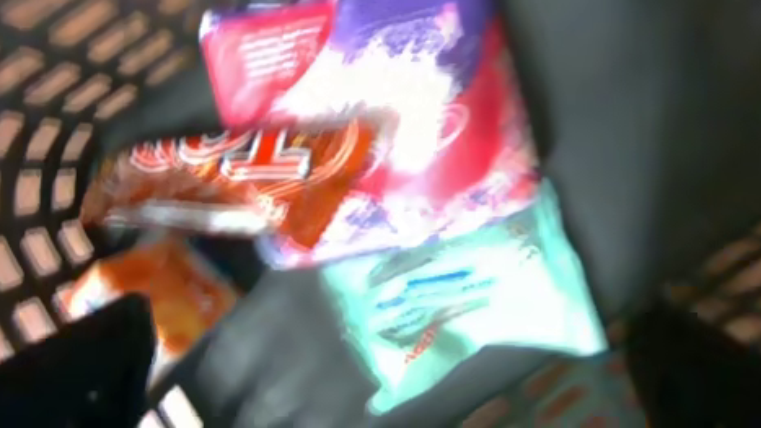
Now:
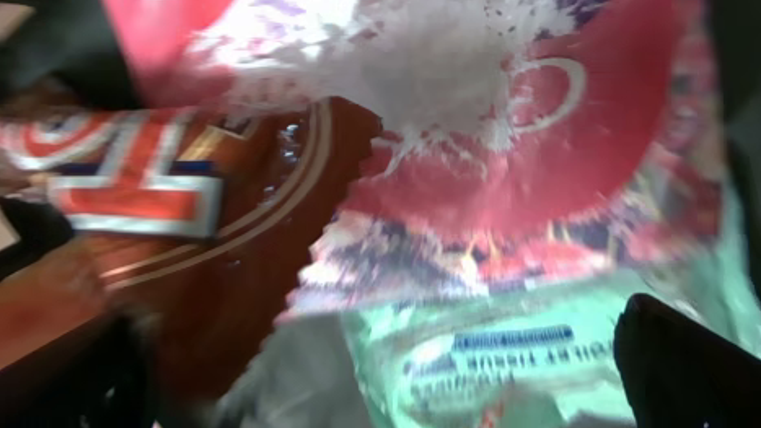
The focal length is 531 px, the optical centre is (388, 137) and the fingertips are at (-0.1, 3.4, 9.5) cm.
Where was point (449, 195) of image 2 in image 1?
[406, 178]
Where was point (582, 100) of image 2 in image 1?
[468, 124]
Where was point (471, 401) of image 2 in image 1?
[418, 324]
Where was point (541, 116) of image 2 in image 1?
[450, 132]
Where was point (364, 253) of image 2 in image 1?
[359, 215]
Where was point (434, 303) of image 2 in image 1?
[390, 257]
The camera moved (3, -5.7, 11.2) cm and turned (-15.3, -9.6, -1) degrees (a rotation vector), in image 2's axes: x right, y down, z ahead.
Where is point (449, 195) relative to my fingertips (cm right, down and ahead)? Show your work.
Match in image 1: (406, 178)
Lens distortion: small
Without the rotation = (406, 178) rotated by (15.3, 9.6, 1) degrees = (498, 35)
Disparity in y = 35 - 195 = -160 px
Pixels from centre = 35 - 137 = -102 px
Depth = (focal length * move down - pixels from centre * move ahead) / disparity = (531 * (-5.7) - (-102) * 11.2) / (-160) = (-3026.7 - (-1142.4)) / (-160) = -1884.3 / (-160) = 11.8 cm
Right of the camera = (x - centre x) * depth / focal length = (449 - 388) * 11.8 / 531 = 1.4 cm
Down from the camera = (y - centre y) * depth / focal length = (195 - 137) * 11.8 / 531 = 1.3 cm
From the fingertips = (right, down, depth) - fingertips = (1.4, 1.3, 11.8) - (-0.1, 3.4, 9.5) = (1.5, -2.1, 2.3) cm
Between the fingers? no
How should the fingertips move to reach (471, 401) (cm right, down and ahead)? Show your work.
Match in image 1: (418, 324)
Lens distortion: small
Without the rotation = (418, 324) rotated by (15.3, 9.6, 1) degrees = (503, 178)
Disparity in y = 178 - 401 = -223 px
Pixels from centre = 178 - 137 = 41 px
Depth = (focal length * move down - pixels from centre * move ahead) / disparity = (531 * (-5.7) - 41 * 11.2) / (-223) = (-3026.7 - 459.2) / (-223) = -3485.9 / (-223) = 15.6 cm
Right of the camera = (x - centre x) * depth / focal length = (471 - 388) * 15.6 / 531 = 2.4 cm
Down from the camera = (y - centre y) * depth / focal length = (401 - 137) * 15.6 / 531 = 7.8 cm
From the fingertips = (right, down, depth) - fingertips = (2.4, 7.8, 15.6) - (-0.1, 3.4, 9.5) = (2.5, 4.4, 6.1) cm
Between the fingers? no
